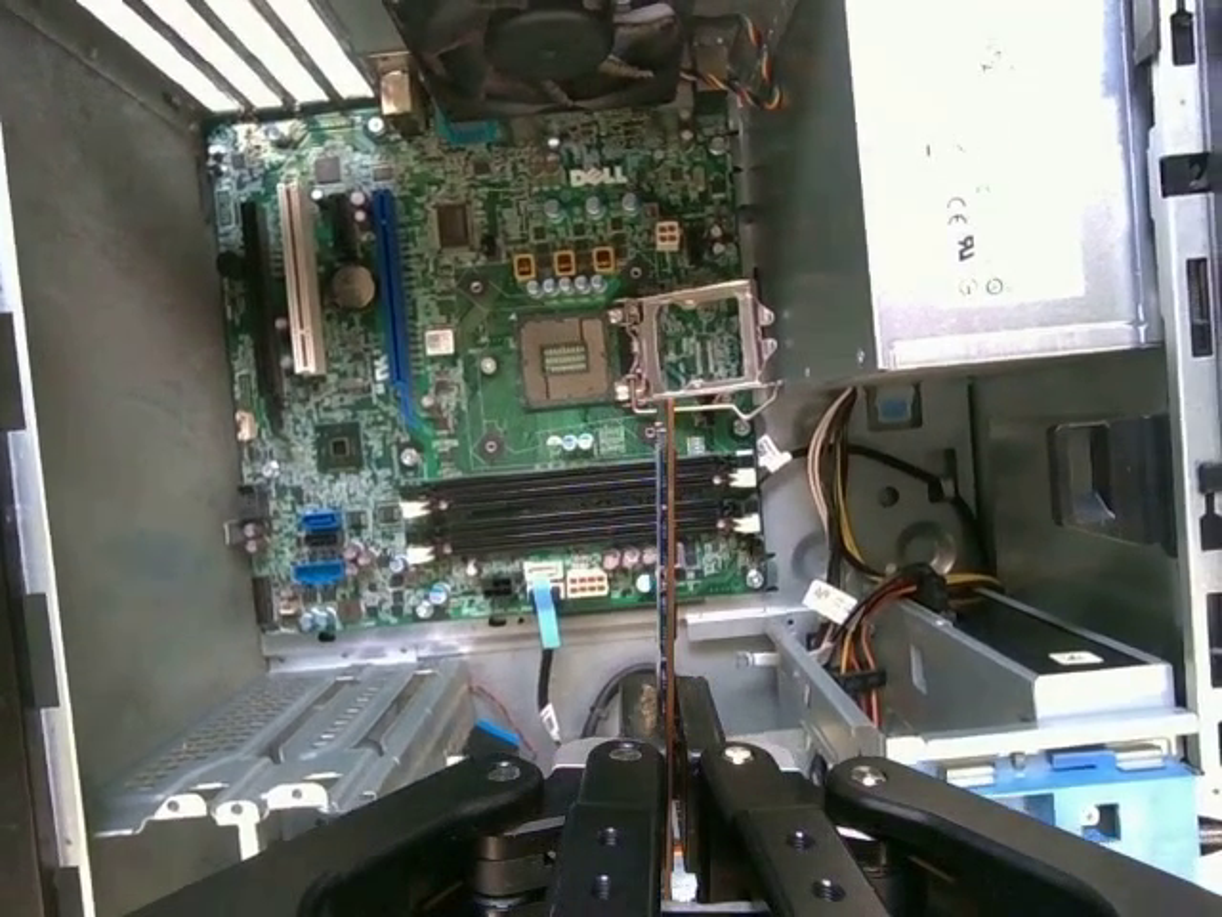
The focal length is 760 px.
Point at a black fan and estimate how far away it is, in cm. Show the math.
Pixel: (499, 58)
Edge pixels: (417, 60), (680, 60)
Apparent span = 680 - 417 = 263 px
Real span ≈ 9.2 cm
Depth = focal length × real span / apparent span = 760 × 9.2 / 263 = 26.6 cm
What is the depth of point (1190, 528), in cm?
20.7
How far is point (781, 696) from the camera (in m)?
0.359
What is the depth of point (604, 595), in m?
0.350
